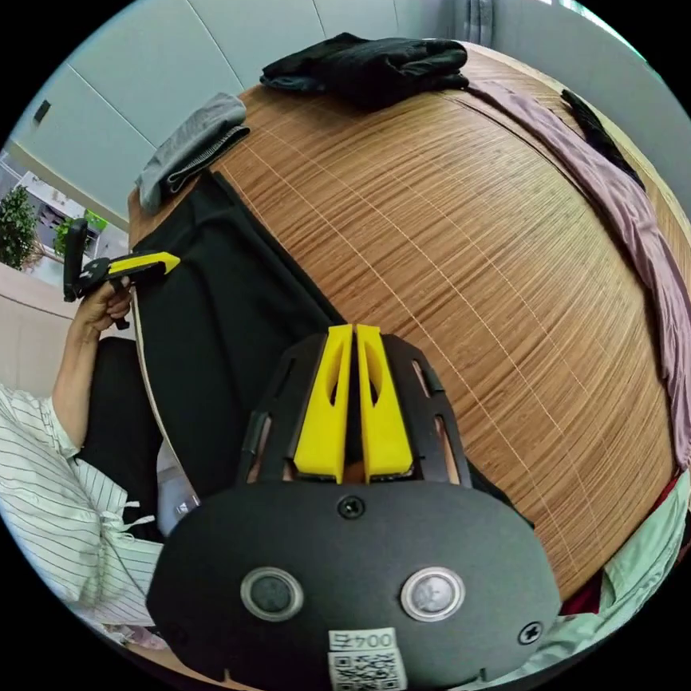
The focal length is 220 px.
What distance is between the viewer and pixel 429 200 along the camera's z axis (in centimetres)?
25.7

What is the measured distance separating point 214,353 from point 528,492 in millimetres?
458

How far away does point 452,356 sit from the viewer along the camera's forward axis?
0.745ft

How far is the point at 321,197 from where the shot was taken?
11.68 inches

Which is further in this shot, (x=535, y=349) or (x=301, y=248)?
(x=301, y=248)

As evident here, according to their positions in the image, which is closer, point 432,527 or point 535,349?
point 432,527

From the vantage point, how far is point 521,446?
0.193m

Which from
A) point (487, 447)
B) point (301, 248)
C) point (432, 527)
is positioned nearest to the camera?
point (432, 527)

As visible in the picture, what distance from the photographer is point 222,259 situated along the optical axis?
0.999 feet

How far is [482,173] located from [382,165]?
16.2 cm

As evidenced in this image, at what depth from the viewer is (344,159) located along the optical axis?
299 mm

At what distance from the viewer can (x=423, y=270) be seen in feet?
0.812

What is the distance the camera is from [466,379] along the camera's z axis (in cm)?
22.0

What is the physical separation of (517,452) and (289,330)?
0.310m

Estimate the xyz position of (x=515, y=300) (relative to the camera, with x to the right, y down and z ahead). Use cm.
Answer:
(20.5, -5.3, 21.7)

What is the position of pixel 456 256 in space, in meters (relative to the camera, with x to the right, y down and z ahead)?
(0.136, -0.110, 0.240)

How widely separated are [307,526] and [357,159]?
43.4 cm

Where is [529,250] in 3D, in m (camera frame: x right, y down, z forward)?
(0.246, -0.126, 0.217)

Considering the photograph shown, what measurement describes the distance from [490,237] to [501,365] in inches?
6.55

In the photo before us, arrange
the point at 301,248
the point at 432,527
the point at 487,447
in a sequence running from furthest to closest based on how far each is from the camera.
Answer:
the point at 301,248 > the point at 487,447 > the point at 432,527

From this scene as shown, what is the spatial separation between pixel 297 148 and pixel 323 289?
33.5 centimetres

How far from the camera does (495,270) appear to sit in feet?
0.743
